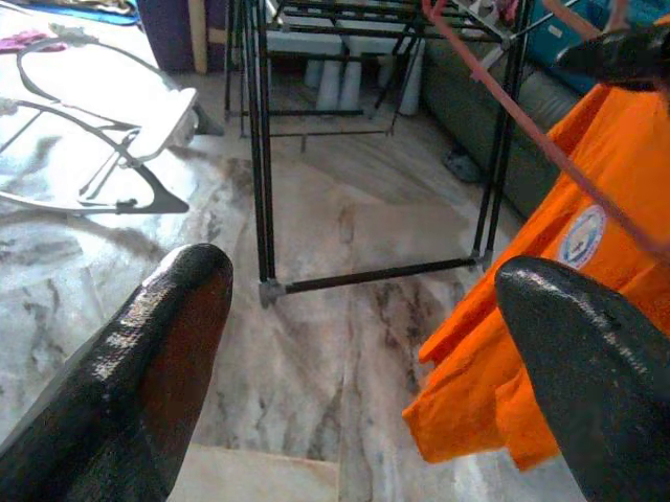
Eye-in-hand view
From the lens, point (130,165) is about 98.4 cm away.
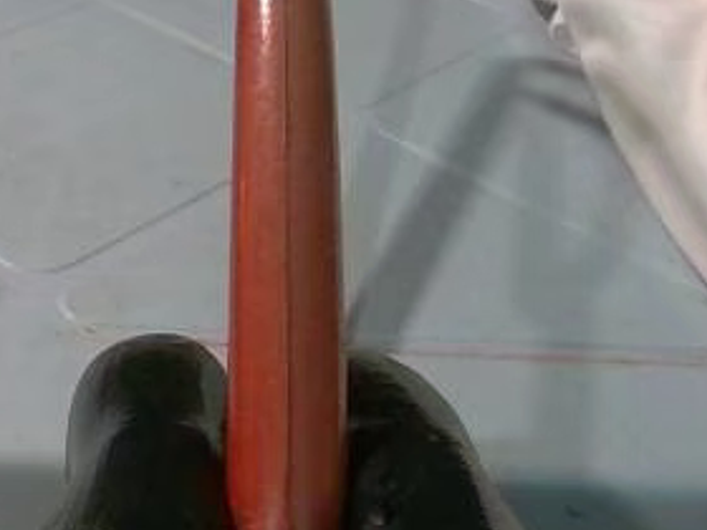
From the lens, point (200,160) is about 26.1 cm away.
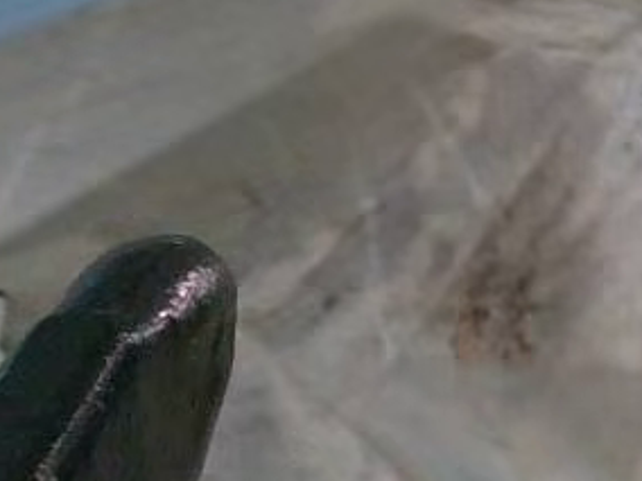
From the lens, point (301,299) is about 116.9 cm away.
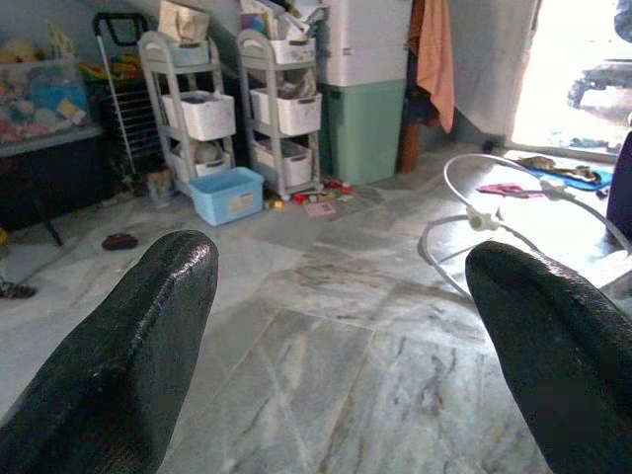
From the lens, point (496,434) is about 88.3 cm away.
